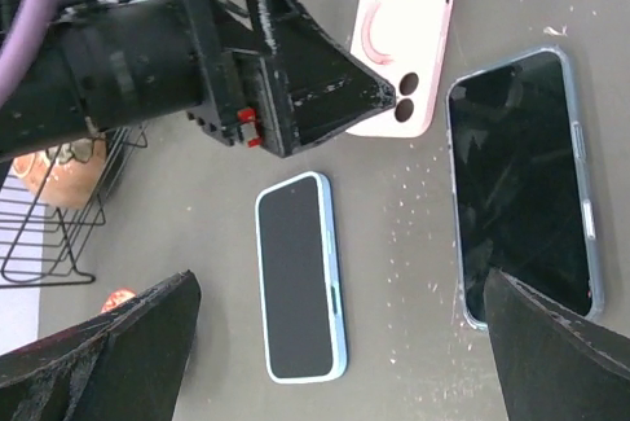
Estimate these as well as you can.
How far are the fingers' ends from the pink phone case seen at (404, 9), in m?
0.252

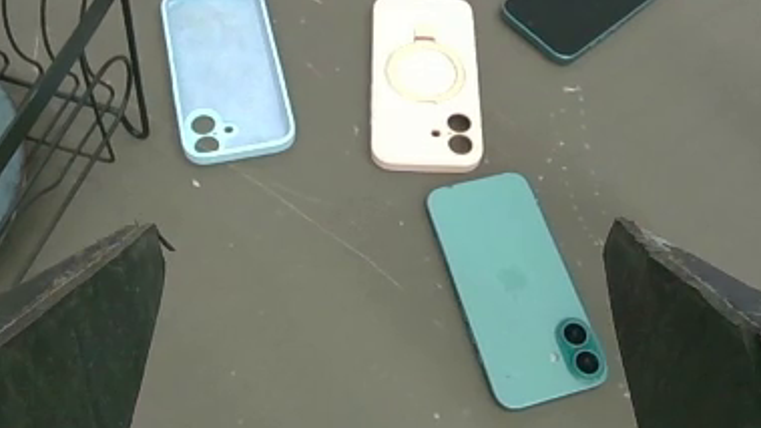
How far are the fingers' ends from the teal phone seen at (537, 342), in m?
0.338

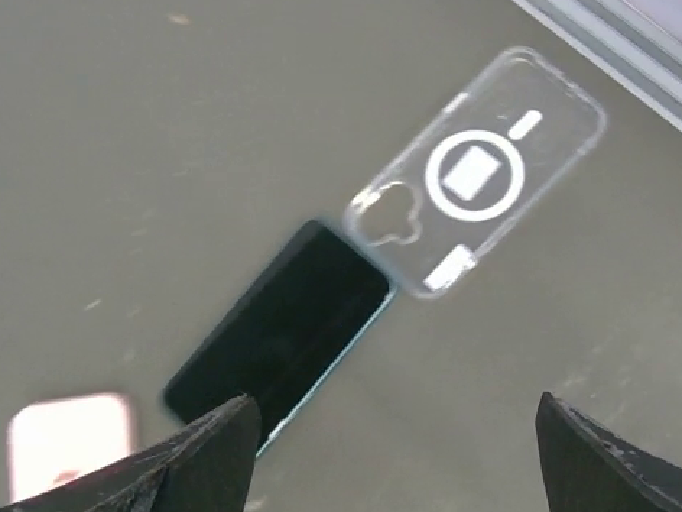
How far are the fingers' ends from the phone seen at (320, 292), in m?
0.196

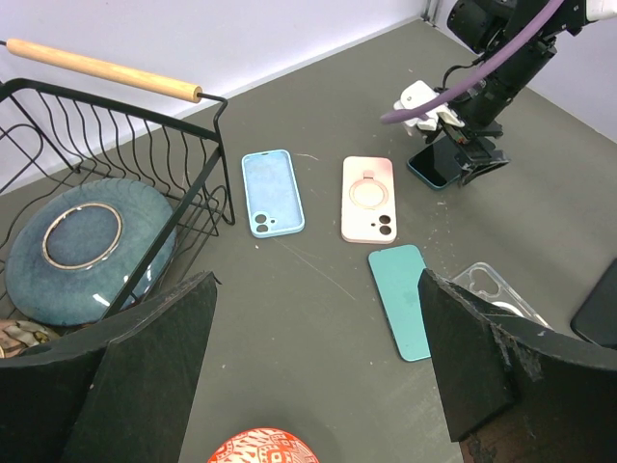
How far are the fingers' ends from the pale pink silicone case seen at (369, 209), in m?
0.397

